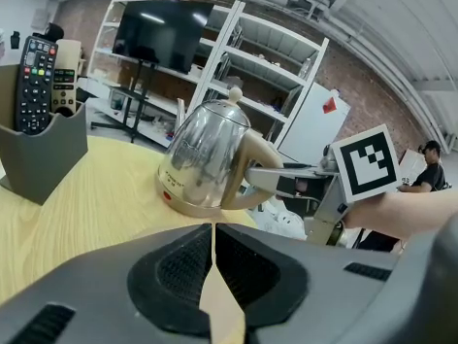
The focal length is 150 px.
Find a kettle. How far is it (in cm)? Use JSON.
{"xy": [212, 148], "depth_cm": 21.8}
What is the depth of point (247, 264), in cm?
6.6
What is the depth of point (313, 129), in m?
1.366
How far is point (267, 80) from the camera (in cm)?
181.2
